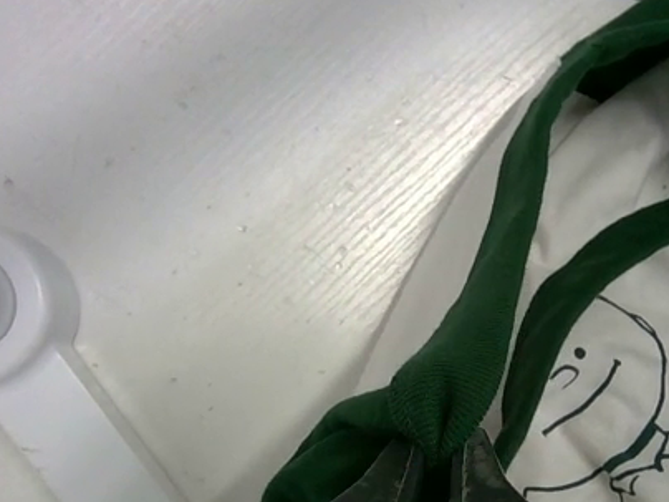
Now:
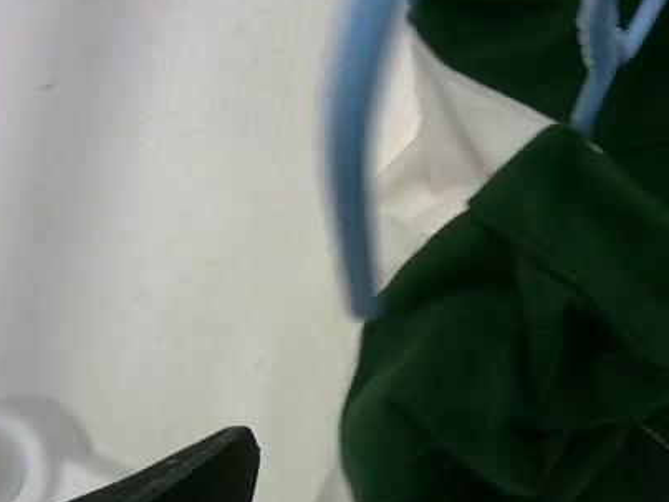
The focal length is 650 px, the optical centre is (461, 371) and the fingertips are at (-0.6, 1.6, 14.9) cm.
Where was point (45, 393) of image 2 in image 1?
[64, 257]
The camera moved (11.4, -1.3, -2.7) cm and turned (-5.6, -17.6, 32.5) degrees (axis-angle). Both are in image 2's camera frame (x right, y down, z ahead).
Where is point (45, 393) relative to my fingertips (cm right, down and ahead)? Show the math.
Same point in image 1: (64, 257)
Lens distortion: small
Without the rotation = (64, 257) rotated by (5.6, 17.6, -32.5) degrees = (276, 366)
Disparity in x = 276 - 45 = 231 px
Pixels from centre = 276 - 461 = -185 px
Depth = (focal length * move right - pixels from centre * move ahead) / disparity = (650 * 11.4 - (-185) * (-2.7)) / 231 = (7410 - 499.5) / 231 = 6910.5 / 231 = 29.9 cm
Right of the camera: about -19.4 cm
Down from the camera: about 1.0 cm
From the fingertips = (right, down, depth) - fingertips = (-19.4, 1.0, 29.9) - (-0.6, 1.6, 14.9) = (-18.8, -0.6, 15.0) cm
Between the fingers? no
